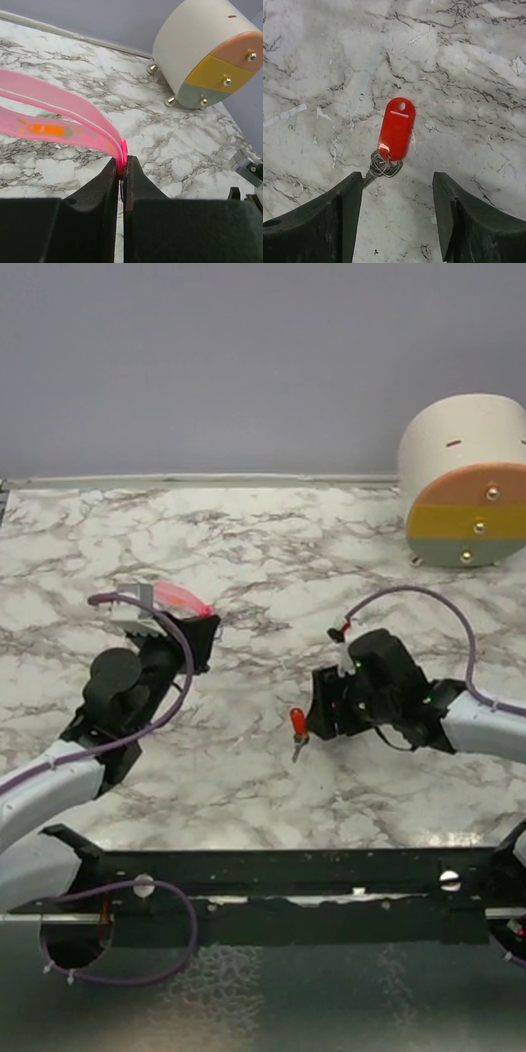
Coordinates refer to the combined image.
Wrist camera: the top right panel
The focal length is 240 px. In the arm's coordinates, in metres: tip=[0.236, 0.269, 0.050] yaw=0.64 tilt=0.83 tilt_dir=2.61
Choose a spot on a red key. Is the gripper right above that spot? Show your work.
Red key: at (397, 128)
Spot straight below the gripper: (417, 165)
Error right in the image ≈ -0.014 m
Error up in the image ≈ 0.028 m
Image right, in the arm's axes = (cos(yaw), sin(yaw)) = (cos(0.64), sin(0.64)) = (0.802, 0.597)
Image up, in the arm's axes = (-sin(yaw), cos(yaw)) = (-0.597, 0.802)
Move = error right * image right + error up * image up = -0.014 * (0.802, 0.597) + 0.028 * (-0.597, 0.802) = (-0.028, 0.014) m
Goal = tip + move = (0.236, 0.269) + (-0.028, 0.014) = (0.208, 0.283) m
Length of the move = sqrt((-0.028)^2 + 0.014^2) = 0.031 m
Lined up (within 0.02 m)? 0.031 >= 0.02, so no
